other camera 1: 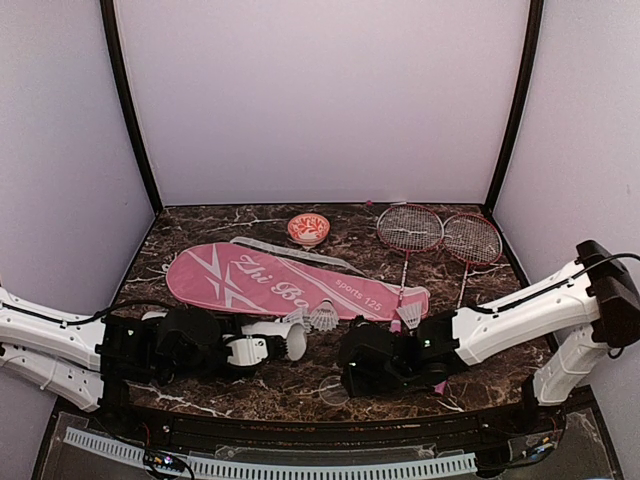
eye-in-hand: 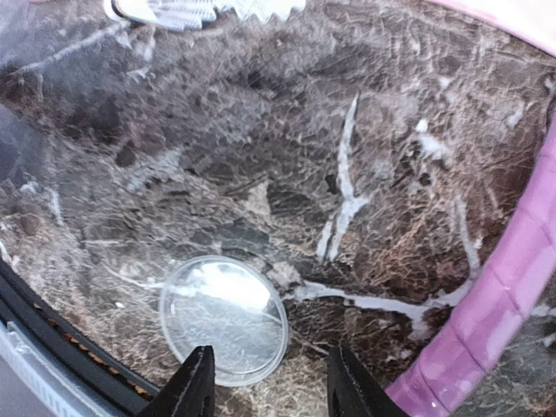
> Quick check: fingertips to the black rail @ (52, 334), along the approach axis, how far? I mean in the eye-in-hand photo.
2.3 inches
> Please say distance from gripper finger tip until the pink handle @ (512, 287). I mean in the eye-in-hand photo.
3.6 inches
